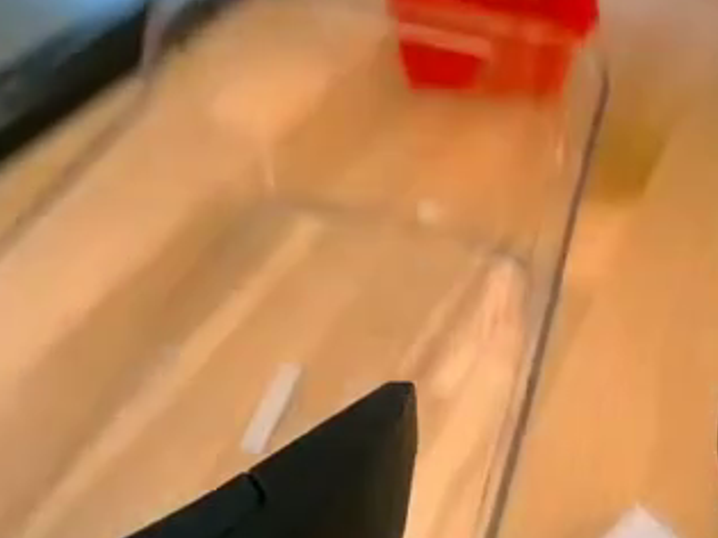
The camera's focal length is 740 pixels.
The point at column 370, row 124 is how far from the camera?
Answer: 16.1 inches
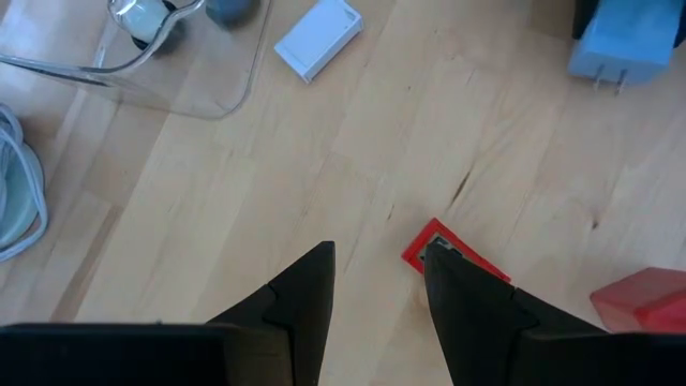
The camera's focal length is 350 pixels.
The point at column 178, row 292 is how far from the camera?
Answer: 10.5 inches
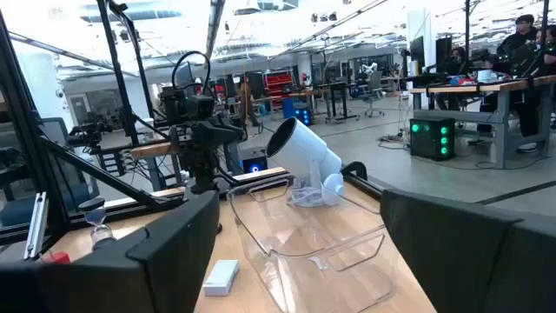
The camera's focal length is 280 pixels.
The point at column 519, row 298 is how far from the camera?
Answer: 2.1 inches
